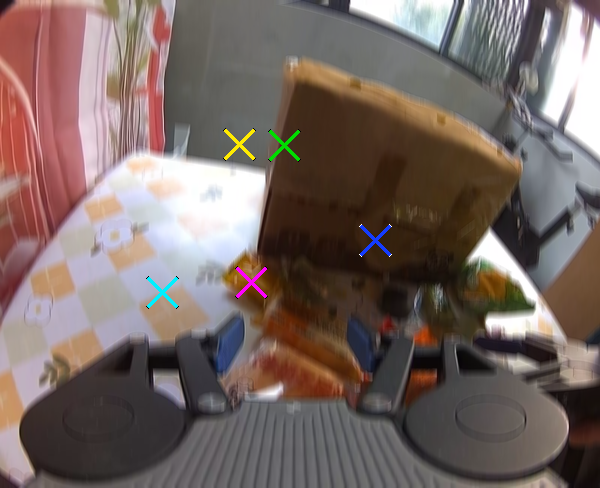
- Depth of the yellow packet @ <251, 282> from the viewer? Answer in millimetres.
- 292 millimetres
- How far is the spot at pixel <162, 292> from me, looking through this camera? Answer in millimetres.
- 272 millimetres
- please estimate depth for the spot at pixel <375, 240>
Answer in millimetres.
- 299 millimetres
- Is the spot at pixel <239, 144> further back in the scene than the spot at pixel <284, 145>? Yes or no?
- Yes
